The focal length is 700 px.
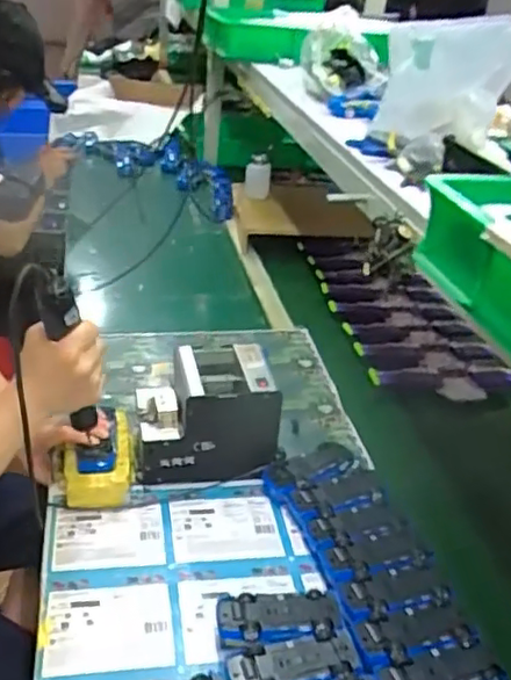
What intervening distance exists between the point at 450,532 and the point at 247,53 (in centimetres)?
128.9

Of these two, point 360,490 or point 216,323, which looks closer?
point 360,490

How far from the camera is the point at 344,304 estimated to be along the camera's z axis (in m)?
1.385

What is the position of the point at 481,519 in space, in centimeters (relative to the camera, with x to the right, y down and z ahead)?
(45.6, 36.5, 140.7)

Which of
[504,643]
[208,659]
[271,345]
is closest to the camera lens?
[208,659]

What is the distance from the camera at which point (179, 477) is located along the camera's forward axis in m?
0.901

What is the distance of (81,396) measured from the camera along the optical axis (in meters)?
0.737

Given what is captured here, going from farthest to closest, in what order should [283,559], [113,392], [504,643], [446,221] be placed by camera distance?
[504,643], [113,392], [283,559], [446,221]

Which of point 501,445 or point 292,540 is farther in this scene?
point 501,445

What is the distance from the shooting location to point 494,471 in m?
1.386

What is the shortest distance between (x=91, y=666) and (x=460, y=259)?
52.9cm

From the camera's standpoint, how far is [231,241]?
1.665 m

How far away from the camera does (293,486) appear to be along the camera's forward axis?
87.5 centimetres

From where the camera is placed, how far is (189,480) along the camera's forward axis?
906 mm

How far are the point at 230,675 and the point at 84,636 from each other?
0.558 ft

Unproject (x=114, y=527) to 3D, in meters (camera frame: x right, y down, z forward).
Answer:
(-0.174, 0.232, 0.831)

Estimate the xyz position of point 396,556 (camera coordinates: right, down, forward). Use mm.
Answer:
(159, 245, 775)

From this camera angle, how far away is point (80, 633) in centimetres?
69.7

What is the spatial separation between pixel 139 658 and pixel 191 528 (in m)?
0.191

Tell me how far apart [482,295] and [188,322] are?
95.3 centimetres

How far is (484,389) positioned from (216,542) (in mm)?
595

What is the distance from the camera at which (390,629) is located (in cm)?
69.1

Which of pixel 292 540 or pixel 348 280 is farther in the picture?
pixel 348 280
